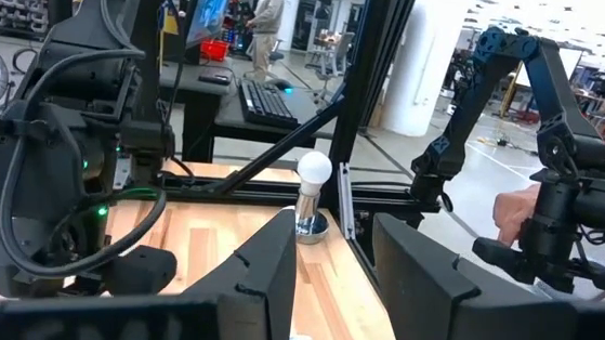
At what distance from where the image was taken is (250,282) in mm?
64

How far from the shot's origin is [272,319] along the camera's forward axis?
6.7cm

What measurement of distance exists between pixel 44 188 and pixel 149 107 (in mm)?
368

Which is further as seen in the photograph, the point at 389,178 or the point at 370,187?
the point at 389,178

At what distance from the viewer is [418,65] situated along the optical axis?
3.986 m

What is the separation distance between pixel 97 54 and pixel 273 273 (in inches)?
11.43

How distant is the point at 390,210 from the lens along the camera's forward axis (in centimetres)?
78.2

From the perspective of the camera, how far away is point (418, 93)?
4.097 meters

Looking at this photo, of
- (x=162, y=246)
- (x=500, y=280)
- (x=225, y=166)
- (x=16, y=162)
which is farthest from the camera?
(x=225, y=166)

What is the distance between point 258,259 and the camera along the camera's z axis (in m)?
0.074

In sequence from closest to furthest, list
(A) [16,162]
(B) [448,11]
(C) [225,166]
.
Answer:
(A) [16,162], (C) [225,166], (B) [448,11]

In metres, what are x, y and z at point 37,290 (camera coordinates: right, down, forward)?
(-0.196, 0.089, 0.260)

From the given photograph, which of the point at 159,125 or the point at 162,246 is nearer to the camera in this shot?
the point at 162,246

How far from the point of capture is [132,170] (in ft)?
2.037

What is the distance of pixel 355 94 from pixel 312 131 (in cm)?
10.5

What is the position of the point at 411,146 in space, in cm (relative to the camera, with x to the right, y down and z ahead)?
(125.6, -26.8, 400.7)

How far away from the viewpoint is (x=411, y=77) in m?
4.047

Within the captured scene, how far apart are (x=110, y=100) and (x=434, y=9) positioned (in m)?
4.163

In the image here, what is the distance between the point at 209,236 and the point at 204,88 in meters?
0.489

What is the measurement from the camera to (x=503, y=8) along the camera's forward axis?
181.12 inches

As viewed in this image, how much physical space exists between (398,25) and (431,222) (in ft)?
7.440

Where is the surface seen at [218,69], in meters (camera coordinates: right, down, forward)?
(-0.264, -0.314, 1.097)

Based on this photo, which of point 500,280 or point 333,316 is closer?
point 500,280
